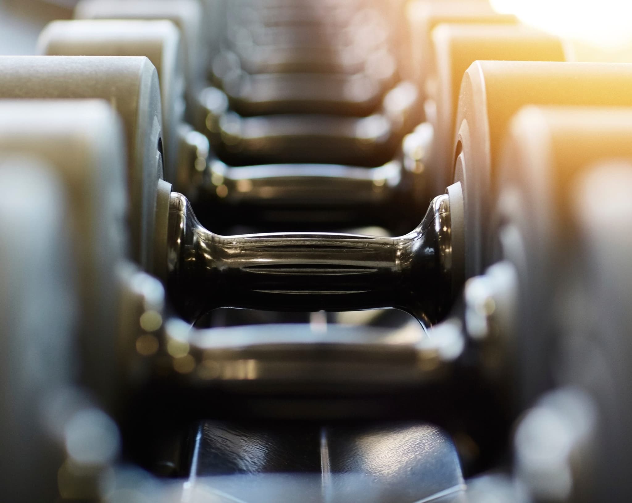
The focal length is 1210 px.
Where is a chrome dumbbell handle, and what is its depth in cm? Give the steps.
Pixel: (310, 268)
Endpoints: (168, 266), (452, 271)
Size in pixels = √((452 − 168)² + (271 − 266)²) = 284 px
Real size ≈ 13.0 cm
Distance from the camera = focal length × real size ÷ size in pixels = 1210 × 13.0 ÷ 284 = 55.4 cm
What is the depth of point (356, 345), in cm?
51.1
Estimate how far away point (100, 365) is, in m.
0.46
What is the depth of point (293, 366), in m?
0.50
